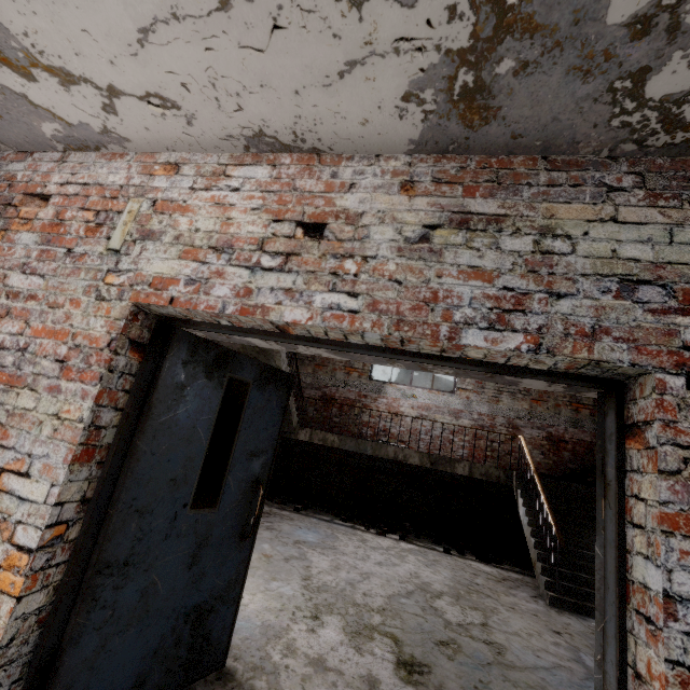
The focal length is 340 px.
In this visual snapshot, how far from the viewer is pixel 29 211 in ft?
7.34

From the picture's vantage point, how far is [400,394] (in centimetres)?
1037

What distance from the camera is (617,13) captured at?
1117 millimetres

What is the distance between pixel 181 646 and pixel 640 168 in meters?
3.66

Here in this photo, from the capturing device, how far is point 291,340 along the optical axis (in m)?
1.86

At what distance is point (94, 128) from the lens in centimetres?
209

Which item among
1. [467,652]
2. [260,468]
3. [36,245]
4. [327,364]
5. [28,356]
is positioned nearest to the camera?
[28,356]

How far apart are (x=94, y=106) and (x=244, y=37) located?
1108 mm

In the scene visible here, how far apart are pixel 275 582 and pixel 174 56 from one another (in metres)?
4.72

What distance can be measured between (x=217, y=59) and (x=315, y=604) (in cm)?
457

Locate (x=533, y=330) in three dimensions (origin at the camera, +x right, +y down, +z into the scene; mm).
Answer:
(778, -60, 1427)

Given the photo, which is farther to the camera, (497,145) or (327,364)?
(327,364)

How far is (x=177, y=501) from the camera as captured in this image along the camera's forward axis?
2.15 meters

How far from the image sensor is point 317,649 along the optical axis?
9.55 ft

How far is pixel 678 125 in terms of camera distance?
55.4 inches

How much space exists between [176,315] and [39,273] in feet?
2.95

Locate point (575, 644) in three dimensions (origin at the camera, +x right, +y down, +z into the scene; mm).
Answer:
(2677, 3479, 4012)

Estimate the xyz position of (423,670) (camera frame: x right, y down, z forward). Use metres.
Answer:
(0.66, 2.76, 2.93)

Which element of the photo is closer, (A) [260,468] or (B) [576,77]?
(B) [576,77]

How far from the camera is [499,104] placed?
4.82 feet

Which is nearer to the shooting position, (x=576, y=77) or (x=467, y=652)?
(x=576, y=77)

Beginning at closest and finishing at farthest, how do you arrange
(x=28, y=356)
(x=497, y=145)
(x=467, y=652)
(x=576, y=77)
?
(x=576, y=77) → (x=497, y=145) → (x=28, y=356) → (x=467, y=652)

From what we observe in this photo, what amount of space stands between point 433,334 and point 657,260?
3.11ft
